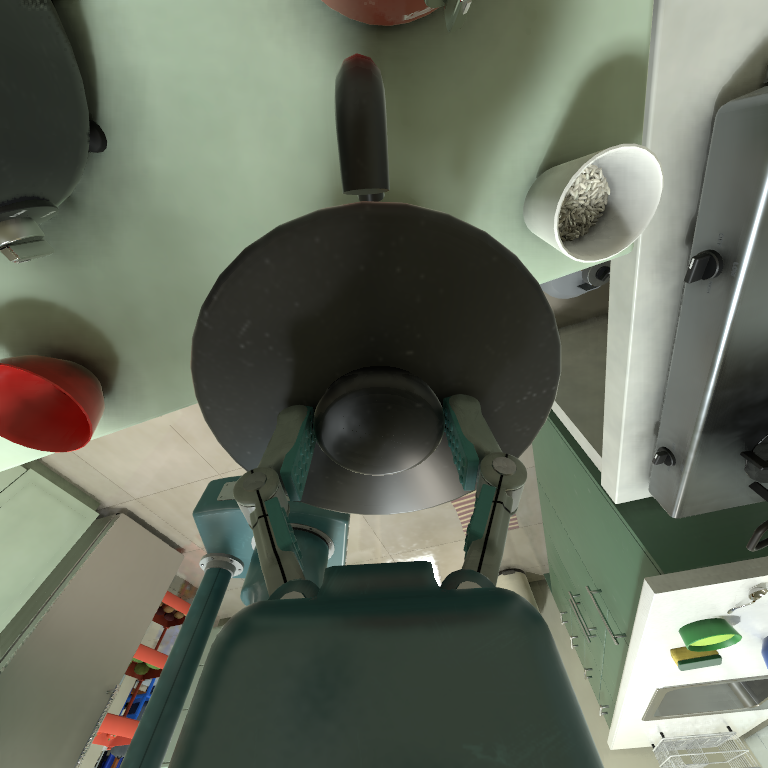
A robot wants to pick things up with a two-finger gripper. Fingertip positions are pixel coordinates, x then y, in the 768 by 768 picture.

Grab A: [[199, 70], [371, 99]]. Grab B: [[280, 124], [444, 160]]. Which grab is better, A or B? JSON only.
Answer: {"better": "B", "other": "finger_hits_object"}

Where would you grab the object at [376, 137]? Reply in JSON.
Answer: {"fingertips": [[313, 135], [413, 130]]}

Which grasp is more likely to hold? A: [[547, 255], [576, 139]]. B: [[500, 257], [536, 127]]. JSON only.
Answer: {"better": "A", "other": "slips"}

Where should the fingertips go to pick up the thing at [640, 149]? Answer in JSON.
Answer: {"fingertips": [[539, 257], [581, 138]]}

